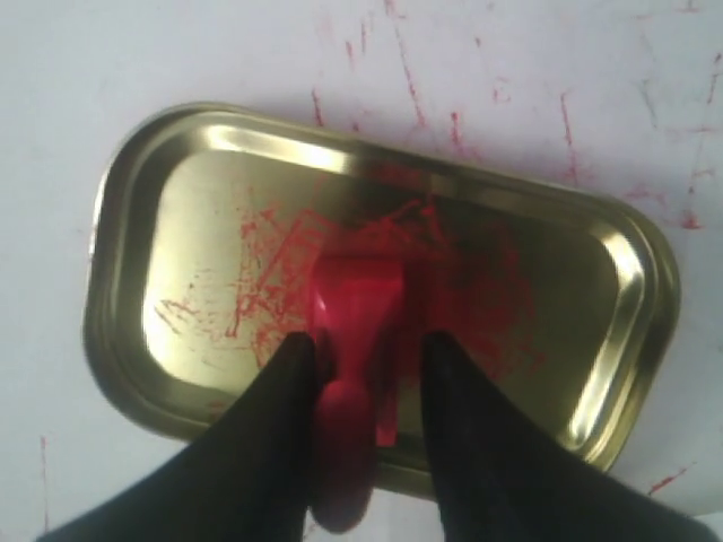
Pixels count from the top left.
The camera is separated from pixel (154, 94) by 132mm.
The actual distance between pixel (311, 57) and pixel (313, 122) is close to 15mm.
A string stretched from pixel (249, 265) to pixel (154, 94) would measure 46mm.
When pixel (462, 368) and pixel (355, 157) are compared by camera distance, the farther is pixel (355, 157).
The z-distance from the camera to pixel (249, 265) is 139mm.
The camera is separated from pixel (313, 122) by 131mm.
